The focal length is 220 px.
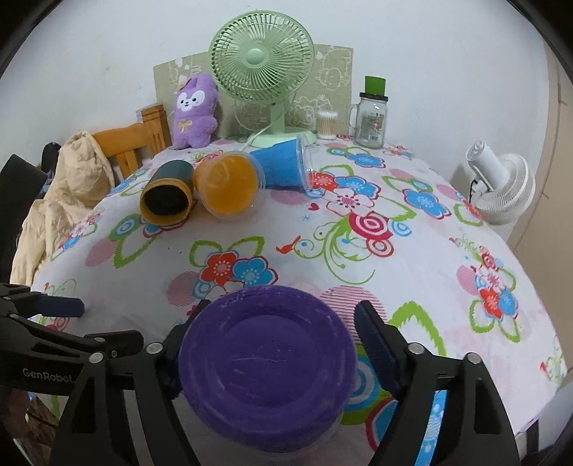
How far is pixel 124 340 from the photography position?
108 mm

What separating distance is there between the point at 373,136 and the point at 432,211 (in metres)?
0.29

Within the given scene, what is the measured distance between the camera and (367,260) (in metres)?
0.20

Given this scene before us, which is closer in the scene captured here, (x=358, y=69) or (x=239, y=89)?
(x=239, y=89)

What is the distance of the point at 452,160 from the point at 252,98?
0.72 metres

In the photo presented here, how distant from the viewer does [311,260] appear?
198 millimetres

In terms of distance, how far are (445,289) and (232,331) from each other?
0.19m

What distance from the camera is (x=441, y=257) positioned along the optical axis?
7.63 inches

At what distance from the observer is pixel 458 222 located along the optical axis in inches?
9.59

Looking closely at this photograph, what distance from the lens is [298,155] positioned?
0.834 feet

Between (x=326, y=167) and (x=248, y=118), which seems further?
(x=248, y=118)

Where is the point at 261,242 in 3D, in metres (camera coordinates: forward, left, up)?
(0.219, 0.023, 0.003)

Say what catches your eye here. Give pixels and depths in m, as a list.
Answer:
- purple plush toy [195, 111]: 0.465 m
- green fan [265, 72]: 0.323 m
- purple cup [266, 365]: 0.056 m
- green lid [375, 86]: 0.387 m
- small cotton-swab pot [327, 123]: 0.505 m
- blue cup [282, 168]: 0.267 m

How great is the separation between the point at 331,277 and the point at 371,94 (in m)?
0.47

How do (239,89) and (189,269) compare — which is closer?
(189,269)

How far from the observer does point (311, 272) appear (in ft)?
0.61

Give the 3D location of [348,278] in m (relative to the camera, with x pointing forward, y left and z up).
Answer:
(0.180, -0.054, -0.028)

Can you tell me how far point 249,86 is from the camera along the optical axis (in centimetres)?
35.2
